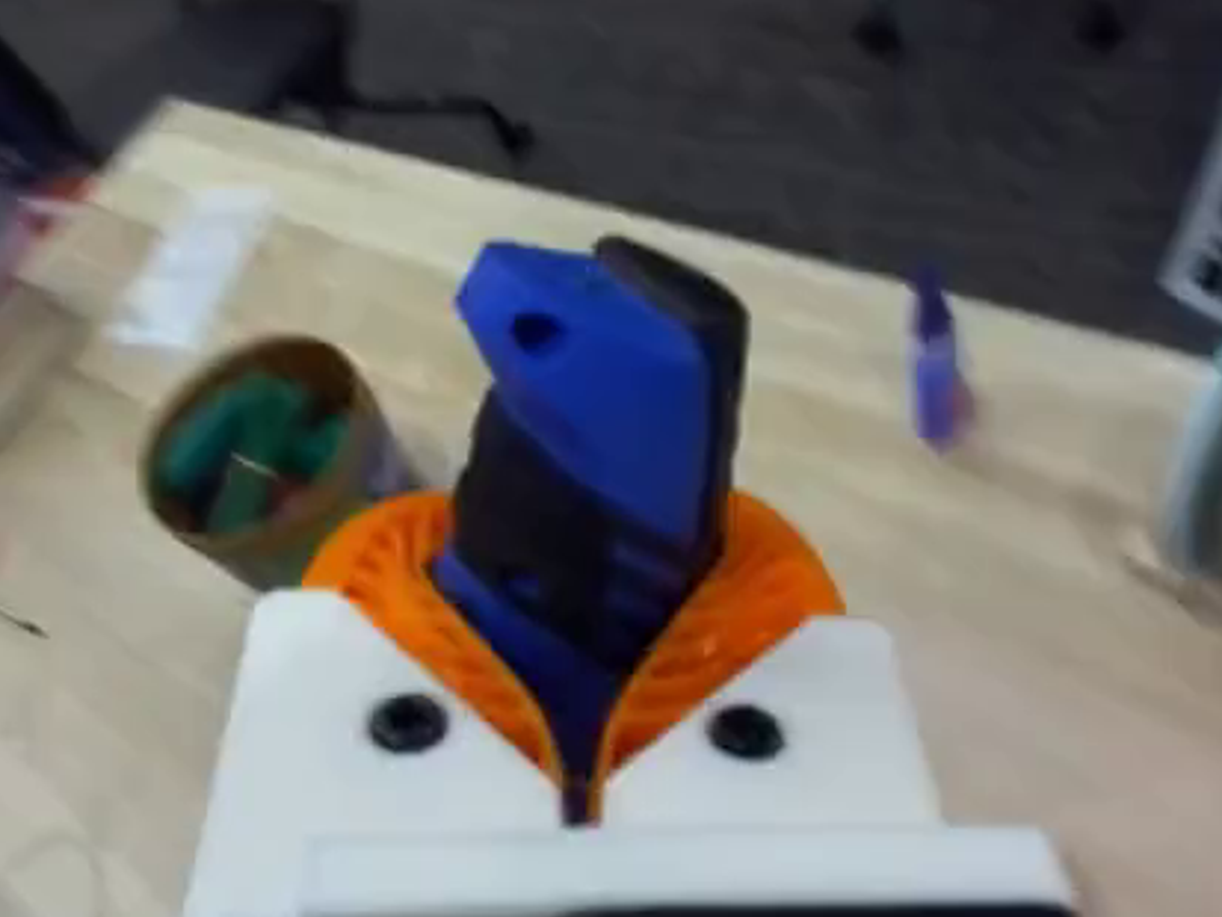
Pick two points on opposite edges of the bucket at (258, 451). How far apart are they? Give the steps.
Physical size ≈ 13.4 cm
Edge pixels: (175, 536), (362, 381)
Size in the image = √((362 - 175)² + (536 - 381)²) = 243 px
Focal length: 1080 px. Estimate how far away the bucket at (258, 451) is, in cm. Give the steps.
Depth = focal length × physical size / size in the image = 1080 × 13.4 / 243 = 59.6 cm
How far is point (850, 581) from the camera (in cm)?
54.3
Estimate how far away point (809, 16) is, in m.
2.216
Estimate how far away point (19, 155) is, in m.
2.143
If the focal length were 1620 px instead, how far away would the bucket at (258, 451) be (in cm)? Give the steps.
Depth = focal length × physical size / size in the image = 1620 × 13.4 / 243 = 89.3 cm
